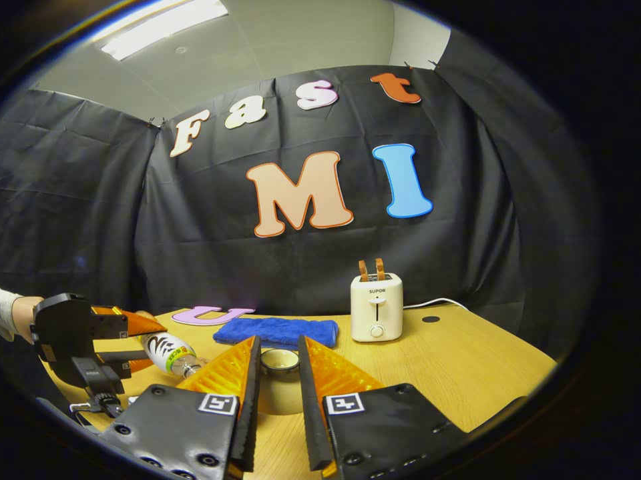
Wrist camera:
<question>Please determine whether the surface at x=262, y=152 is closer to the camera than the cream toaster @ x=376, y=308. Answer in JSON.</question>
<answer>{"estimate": false}</answer>
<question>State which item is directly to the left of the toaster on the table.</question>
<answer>The blue towel is directly to the left of the toaster.</answer>
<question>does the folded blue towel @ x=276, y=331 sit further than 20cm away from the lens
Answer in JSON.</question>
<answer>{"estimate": true}</answer>
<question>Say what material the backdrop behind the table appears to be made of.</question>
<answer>Black fabric</answer>
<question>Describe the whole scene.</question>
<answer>A gripper with orange and black fingers reaches over a light wooden table holding a white toaster, a blue cloth and a bottle. Black curtains hang behind it, decorated with colorful cut-out letters. Another gripper and part of a person's hand or wrist are visible at the left.</answer>
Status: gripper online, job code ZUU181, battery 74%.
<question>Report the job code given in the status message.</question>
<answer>The job code is ZUU181.</answer>
